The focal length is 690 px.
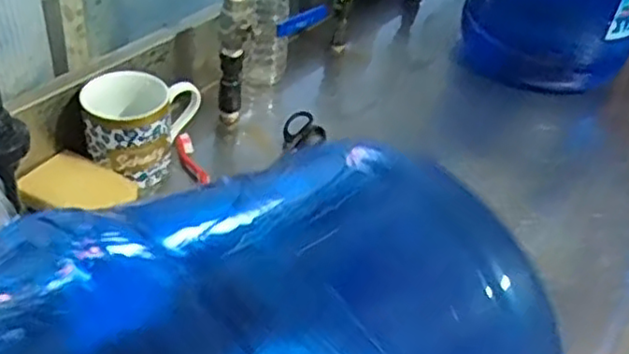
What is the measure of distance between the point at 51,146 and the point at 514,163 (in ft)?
1.85

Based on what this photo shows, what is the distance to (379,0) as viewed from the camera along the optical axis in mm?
1179

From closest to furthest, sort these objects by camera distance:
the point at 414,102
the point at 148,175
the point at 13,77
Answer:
the point at 13,77 → the point at 148,175 → the point at 414,102

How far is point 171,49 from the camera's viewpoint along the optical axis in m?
0.82

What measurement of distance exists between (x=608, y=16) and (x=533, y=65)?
11.7 cm

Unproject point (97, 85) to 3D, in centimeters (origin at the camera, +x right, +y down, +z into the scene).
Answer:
(-22.8, -9.6, 72.1)

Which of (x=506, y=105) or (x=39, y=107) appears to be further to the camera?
(x=506, y=105)

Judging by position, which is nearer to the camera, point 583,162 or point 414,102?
point 583,162

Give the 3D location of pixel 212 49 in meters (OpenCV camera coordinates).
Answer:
(-0.130, -0.163, 0.873)

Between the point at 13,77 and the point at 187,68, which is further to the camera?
the point at 187,68

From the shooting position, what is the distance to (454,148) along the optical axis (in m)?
0.86

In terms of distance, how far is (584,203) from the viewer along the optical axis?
86.1 centimetres

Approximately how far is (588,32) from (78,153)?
2.269 ft

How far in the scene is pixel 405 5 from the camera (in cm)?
120.4

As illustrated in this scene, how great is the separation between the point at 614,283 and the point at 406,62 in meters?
0.64

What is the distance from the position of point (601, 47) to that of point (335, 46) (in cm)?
37.6

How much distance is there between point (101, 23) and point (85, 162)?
204mm

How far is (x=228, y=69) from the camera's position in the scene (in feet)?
2.69

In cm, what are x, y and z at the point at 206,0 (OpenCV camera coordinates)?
(-15.1, -24.7, 95.6)

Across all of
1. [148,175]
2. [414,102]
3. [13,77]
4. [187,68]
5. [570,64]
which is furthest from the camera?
[414,102]

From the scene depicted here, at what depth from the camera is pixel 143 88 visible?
74.7cm

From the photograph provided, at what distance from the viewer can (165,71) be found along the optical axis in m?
0.82

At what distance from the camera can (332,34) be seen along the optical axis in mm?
1029
